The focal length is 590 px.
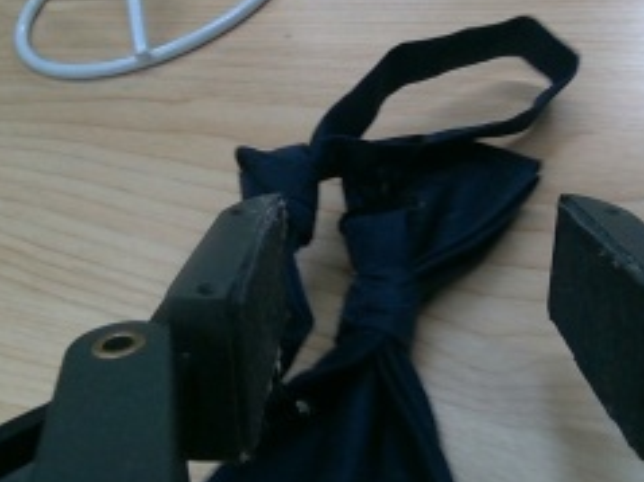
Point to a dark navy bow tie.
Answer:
(397, 278)

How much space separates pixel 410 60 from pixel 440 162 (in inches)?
1.20

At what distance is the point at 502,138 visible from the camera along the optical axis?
16.4cm

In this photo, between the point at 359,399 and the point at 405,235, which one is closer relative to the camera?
the point at 359,399

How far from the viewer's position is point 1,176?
0.725ft

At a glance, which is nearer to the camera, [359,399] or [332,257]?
[359,399]

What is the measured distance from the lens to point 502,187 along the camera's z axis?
0.484 feet

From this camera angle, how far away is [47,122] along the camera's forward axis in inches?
9.19

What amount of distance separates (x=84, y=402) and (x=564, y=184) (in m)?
0.129

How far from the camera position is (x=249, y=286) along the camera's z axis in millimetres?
77

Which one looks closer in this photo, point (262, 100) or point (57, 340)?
point (57, 340)

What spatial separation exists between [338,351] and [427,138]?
0.213 feet

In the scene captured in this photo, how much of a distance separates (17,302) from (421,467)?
13.6 centimetres

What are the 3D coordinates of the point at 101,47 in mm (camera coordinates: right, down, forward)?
(-95, -84, 257)

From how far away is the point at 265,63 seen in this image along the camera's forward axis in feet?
0.715

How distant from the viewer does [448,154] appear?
6.12 inches

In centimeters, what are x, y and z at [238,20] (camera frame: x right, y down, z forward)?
(-3.3, -9.0, 23.7)

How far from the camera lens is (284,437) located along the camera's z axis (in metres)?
0.109
